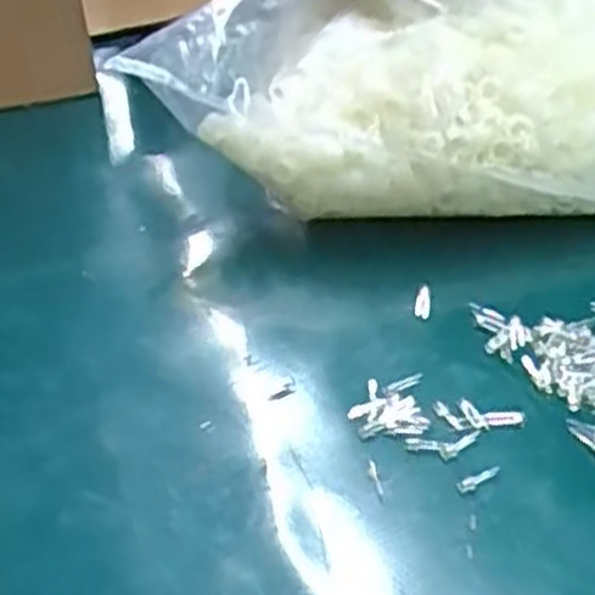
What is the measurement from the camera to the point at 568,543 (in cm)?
25.3

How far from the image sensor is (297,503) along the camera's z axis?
0.882ft

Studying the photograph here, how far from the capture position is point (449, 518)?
10.39 inches

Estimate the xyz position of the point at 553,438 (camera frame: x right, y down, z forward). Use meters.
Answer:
(0.078, 0.043, 0.279)

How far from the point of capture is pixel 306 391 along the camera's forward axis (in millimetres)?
299

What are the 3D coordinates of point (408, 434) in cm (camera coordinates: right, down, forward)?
(3.4, 4.2, 28.3)

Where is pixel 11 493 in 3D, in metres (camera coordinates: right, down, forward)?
(-0.085, 0.059, 0.280)

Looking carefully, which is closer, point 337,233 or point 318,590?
point 318,590

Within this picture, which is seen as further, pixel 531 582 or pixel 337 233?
pixel 337 233

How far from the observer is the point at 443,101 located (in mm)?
323

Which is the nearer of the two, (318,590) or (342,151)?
(318,590)

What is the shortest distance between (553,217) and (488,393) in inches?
3.52

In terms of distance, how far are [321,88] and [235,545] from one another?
0.556 feet

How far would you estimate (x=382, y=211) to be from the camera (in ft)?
1.123

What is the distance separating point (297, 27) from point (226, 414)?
0.160 m

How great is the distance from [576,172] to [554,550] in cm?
14.1

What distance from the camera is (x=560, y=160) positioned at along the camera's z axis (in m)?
0.328

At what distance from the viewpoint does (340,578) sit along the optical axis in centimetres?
25.0

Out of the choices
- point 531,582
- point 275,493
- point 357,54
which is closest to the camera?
point 531,582

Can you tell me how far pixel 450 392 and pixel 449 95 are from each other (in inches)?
4.11

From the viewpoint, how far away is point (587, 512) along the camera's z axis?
261 millimetres

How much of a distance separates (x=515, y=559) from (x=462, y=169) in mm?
138

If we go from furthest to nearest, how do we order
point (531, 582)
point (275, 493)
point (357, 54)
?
1. point (357, 54)
2. point (275, 493)
3. point (531, 582)
